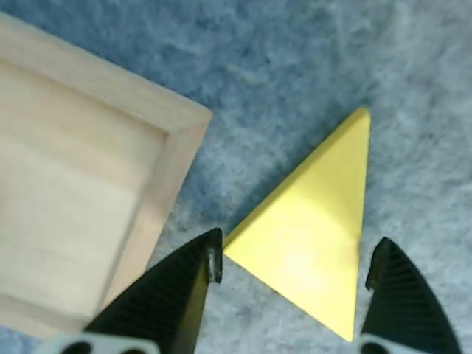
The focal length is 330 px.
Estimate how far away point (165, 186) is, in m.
0.112
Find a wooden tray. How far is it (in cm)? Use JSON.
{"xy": [99, 143], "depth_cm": 11.2}
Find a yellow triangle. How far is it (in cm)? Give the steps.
Pixel: (297, 243)
Endpoints: (248, 215), (362, 225)
Size in the image = sqrt((362 - 248)^2 + (225 - 215)^2) = 114 px
Real size: about 3.8 cm
Distance = focal length * real size / size in the image = 330 * 3.8 / 114 = 11.0 cm
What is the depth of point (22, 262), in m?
0.133
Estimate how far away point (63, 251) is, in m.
0.131
